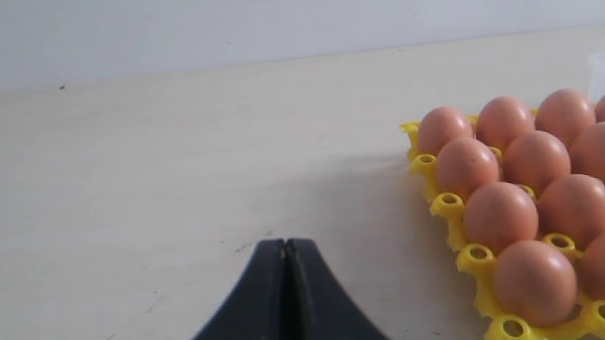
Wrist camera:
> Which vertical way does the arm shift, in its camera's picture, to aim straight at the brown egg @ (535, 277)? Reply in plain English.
Down, in the camera frame.
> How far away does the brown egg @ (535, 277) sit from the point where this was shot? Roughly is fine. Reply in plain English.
Depth: 255 millimeters.
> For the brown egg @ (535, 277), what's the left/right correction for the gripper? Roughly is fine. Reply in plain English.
Maybe 128 millimeters right.
